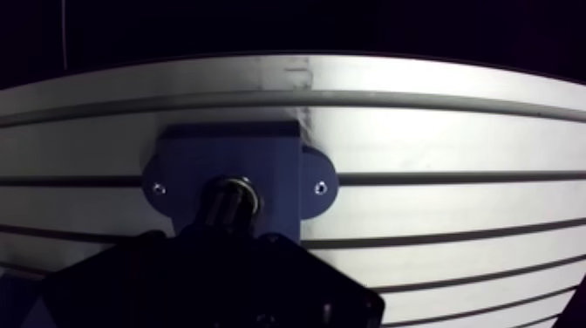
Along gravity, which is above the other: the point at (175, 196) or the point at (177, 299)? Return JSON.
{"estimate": "point at (177, 299)"}
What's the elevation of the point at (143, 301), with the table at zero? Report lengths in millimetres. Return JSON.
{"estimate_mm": 116}
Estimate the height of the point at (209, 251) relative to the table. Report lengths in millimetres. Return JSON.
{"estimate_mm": 87}
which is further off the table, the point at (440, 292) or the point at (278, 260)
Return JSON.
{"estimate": "point at (278, 260)"}
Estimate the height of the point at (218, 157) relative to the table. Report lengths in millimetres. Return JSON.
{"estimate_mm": 22}
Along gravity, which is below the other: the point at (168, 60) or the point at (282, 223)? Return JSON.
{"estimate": "point at (168, 60)"}
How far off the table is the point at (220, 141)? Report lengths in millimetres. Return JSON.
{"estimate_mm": 22}
